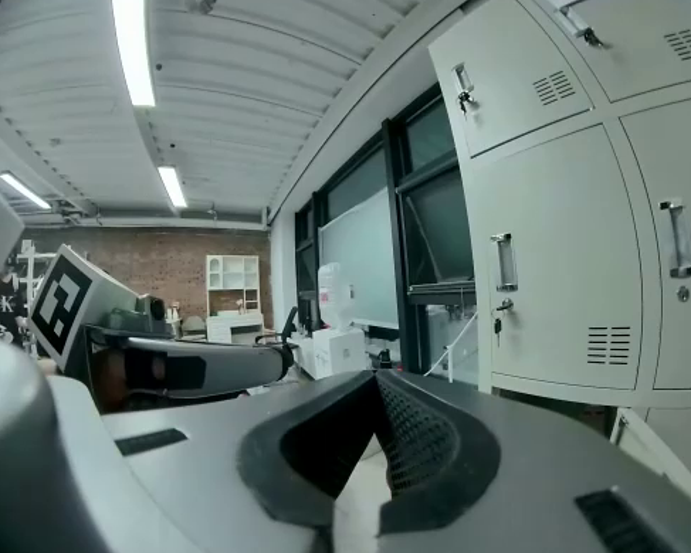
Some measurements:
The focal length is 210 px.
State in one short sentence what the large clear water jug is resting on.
The clear jug is on top of a white box-shaped stand.
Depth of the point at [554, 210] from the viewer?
Approx. 0.24m.
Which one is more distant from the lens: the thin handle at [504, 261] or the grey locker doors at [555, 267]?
The thin handle.
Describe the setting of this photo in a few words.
An indoor office or workshop
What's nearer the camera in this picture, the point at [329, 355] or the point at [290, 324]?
The point at [329, 355].
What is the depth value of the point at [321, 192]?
Approx. 3.08m.
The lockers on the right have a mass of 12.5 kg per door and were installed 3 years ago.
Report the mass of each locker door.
12.5 kg per door
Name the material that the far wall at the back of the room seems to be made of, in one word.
Brick
